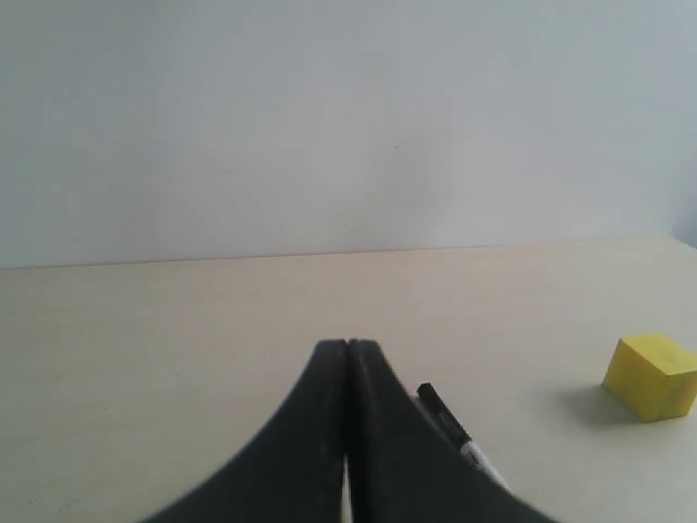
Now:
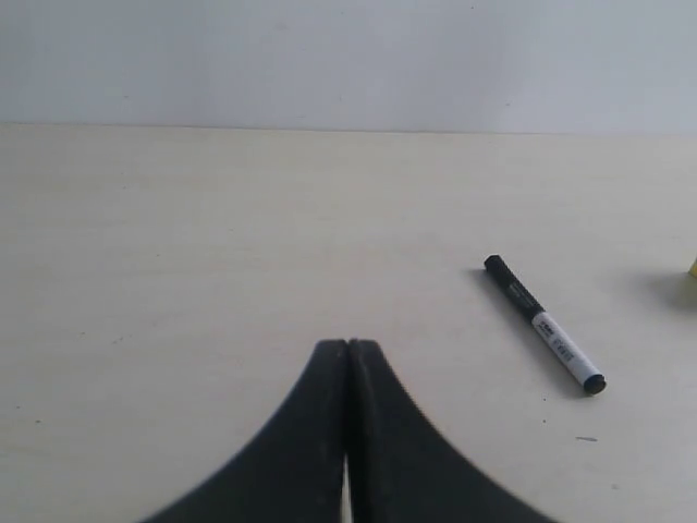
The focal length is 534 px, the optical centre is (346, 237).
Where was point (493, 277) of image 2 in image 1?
[425, 404]
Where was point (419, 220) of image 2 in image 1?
hidden
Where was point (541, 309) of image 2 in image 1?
[468, 439]
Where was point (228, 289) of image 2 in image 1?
[172, 440]
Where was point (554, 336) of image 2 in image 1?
[479, 466]
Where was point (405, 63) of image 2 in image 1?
[342, 193]
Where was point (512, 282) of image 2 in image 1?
[441, 411]
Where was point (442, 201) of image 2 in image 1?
[380, 324]
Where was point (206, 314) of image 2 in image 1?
[150, 471]
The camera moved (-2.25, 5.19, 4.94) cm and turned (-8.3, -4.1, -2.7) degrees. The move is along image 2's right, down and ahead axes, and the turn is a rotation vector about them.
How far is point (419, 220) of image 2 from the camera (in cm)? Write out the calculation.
Same point in image 1: hidden, so can't triangulate
Depth ≈ 53.4 cm
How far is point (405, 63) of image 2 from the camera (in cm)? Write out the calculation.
Same point in image 1: (342, 193)
Lens distortion: small
Without the rotation = (342, 193) rotated by (8.3, 4.1, 2.7) degrees = (385, 114)
Shift in y = 114 - 63 = 51 px
Pixels from centre = 114 - 237 = -123 px
Depth = (focal length · move down - pixels from centre · move ahead) / shift = (534 · 5.19 - (-123) · 4.94) / 51 = (2771.46 - (-607.62)) / 51 = 3379.08 / 51 = 66.3 cm
